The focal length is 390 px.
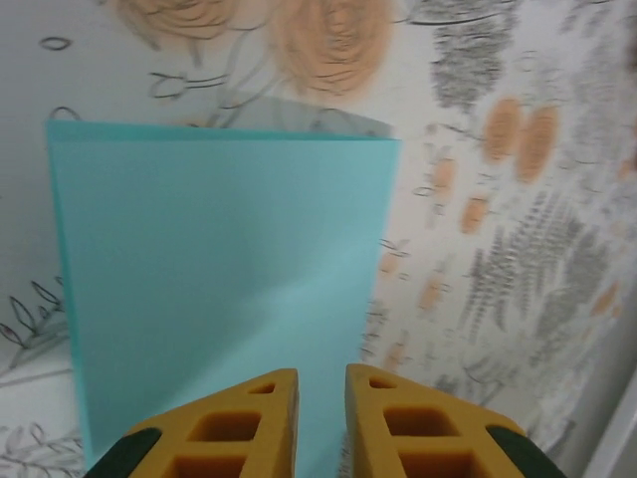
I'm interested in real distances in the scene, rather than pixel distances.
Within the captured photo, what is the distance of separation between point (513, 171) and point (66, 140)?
19.0 cm

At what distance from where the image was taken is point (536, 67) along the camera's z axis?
17.4cm

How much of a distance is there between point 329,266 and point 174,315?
5.3 cm

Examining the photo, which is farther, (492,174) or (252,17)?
(492,174)

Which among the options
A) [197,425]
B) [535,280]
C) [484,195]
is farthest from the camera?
[535,280]

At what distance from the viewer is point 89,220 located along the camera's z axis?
0.081m

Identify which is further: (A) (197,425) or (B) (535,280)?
(B) (535,280)

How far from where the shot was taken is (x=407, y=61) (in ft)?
0.406

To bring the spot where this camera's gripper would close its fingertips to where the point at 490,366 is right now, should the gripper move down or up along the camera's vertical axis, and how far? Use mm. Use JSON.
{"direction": "down", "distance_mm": 56}

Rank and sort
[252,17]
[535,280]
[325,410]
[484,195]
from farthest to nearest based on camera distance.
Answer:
[535,280] > [484,195] > [325,410] > [252,17]

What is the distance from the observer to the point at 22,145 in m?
0.071

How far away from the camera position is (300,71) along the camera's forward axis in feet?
0.332

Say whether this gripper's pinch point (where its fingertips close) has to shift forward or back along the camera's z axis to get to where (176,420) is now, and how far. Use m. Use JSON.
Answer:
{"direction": "back", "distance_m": 0.027}

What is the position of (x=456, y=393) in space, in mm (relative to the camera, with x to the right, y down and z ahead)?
(92, 100, 252)

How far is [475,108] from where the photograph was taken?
15.5cm

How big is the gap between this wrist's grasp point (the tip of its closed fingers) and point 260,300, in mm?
34

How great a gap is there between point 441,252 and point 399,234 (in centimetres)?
3.6

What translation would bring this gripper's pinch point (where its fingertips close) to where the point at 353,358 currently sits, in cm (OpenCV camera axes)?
(1.4, 1.4, 6.8)

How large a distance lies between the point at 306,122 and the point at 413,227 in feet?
0.232

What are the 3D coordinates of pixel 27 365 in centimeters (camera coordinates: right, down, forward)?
(-6.3, 2.8, 8.5)

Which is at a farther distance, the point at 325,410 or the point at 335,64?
the point at 325,410

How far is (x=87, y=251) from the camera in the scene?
0.082 metres

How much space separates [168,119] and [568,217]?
10.99 inches

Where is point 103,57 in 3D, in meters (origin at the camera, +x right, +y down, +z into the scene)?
(-0.040, -0.035, 0.074)

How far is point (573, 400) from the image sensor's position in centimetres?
55.9

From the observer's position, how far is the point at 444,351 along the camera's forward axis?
218 mm
